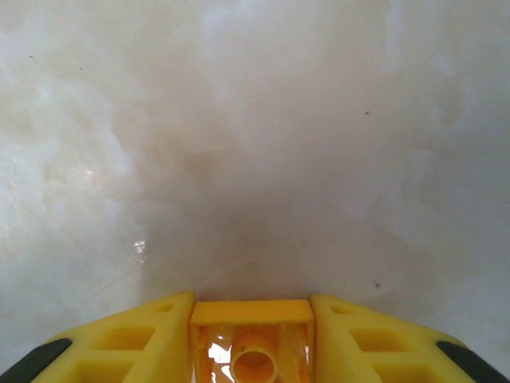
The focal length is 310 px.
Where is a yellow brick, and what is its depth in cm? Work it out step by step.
Pixel: (253, 354)
Opposite edges: (191, 341), (313, 341)
Span in the image = 313 - 191 = 122 px
Real span ~ 3.3 cm
Distance = focal length * real span / span in the image = 310 * 3.3 / 122 = 8.4 cm
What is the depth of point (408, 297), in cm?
9.2
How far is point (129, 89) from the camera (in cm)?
8.1
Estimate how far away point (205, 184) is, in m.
0.086
